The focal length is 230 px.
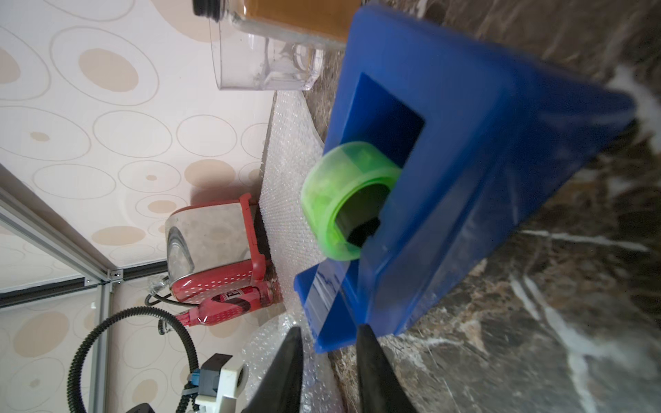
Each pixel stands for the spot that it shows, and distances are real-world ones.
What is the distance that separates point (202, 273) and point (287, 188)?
25.7cm

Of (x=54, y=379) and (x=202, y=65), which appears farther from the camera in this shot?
(x=54, y=379)

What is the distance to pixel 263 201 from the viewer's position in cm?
50.0

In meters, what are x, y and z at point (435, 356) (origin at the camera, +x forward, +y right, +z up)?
(0.142, 0.065, -0.087)

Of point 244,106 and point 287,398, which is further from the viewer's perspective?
point 244,106

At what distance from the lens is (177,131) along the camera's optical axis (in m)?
0.416

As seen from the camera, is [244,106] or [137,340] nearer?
[244,106]

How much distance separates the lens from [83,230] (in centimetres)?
54.4

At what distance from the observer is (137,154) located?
0.427 m

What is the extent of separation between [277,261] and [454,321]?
1.192 feet

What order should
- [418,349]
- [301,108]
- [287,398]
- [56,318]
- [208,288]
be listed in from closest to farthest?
[287,398], [418,349], [301,108], [208,288], [56,318]

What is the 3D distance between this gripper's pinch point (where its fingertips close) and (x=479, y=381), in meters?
0.087

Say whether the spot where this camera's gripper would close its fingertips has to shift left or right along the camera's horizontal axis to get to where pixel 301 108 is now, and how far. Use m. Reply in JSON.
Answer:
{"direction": "left", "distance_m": 0.032}

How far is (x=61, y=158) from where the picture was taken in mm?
383

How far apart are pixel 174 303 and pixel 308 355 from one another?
383mm

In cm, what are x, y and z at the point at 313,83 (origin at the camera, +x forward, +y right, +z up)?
(24.2, -1.6, 11.8)

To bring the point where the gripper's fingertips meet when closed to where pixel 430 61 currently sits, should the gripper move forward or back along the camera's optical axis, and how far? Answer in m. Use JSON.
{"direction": "back", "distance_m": 0.041}

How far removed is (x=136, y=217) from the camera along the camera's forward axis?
571mm

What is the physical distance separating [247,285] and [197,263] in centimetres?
12.3

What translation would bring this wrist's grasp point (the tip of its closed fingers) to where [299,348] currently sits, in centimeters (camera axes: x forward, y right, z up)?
(-1.3, -1.1, 0.3)

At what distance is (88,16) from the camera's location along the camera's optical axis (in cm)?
26.0

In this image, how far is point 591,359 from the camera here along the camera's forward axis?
3.21 inches

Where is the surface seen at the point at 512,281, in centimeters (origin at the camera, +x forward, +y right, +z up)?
(10.0, 8.0, -3.1)

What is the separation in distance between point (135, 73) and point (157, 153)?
0.154 meters

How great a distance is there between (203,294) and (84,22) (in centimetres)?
43.5

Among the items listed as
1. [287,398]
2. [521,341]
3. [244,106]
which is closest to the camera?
[287,398]

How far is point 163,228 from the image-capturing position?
646 mm
